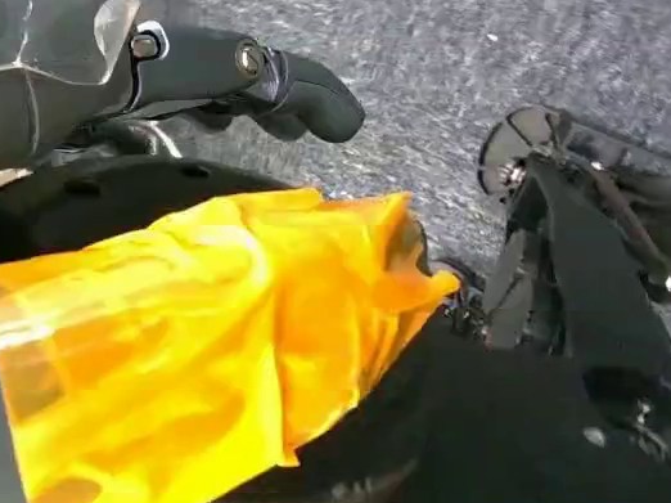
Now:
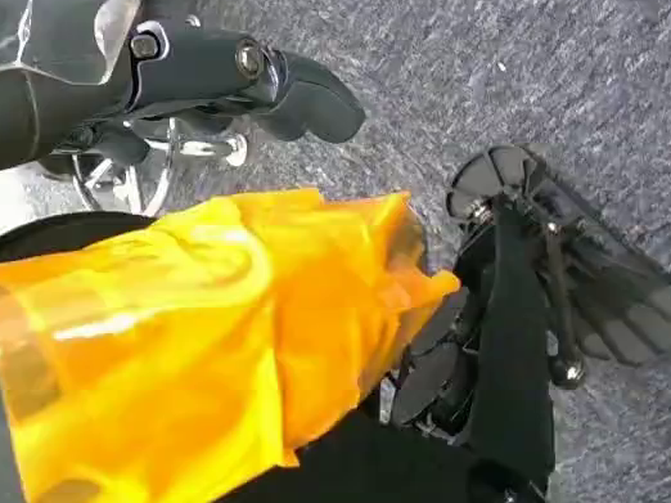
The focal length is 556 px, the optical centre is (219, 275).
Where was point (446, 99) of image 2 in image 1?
[448, 85]
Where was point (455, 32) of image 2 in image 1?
[437, 22]
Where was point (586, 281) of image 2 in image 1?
[656, 213]
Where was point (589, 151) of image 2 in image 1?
[610, 86]
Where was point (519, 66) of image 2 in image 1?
[511, 31]
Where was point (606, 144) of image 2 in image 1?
[625, 74]
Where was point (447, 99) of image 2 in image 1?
[449, 85]
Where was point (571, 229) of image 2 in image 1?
[619, 167]
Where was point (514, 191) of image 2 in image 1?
[545, 146]
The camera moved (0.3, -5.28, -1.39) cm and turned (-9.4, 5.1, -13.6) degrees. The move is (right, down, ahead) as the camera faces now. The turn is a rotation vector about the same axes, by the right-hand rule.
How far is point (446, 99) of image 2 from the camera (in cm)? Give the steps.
Same point in image 1: (448, 85)
Lens distortion: small
With the camera's turn undone = (448, 85) rotated by (9.4, -5.1, 13.6) degrees = (454, 43)
Disparity in y = 43 - 99 = -56 px
Pixels from centre = 43 - 275 = -232 px
Depth = (focal length × move down - pixels from centre × move ahead) / disparity = (556 × (-5.28) - (-232) × (-1.39)) / (-56) = (-2935.68 - 322.48) / (-56) = -3258.16 / (-56) = 58.2 cm
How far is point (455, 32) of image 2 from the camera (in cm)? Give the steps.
Same point in image 1: (437, 22)
Lens distortion: small
With the camera's turn undone = (437, 22) rotated by (9.4, -5.1, 13.6) degrees = (464, -27)
Disparity in y = -27 - 32 = -59 px
Pixels from centre = -27 - 275 = -302 px
Depth = (focal length × move down - pixels from centre × move ahead) / disparity = (556 × (-5.28) - (-302) × (-1.39)) / (-59) = (-2935.68 - 419.78) / (-59) = -3355.46 / (-59) = 56.9 cm
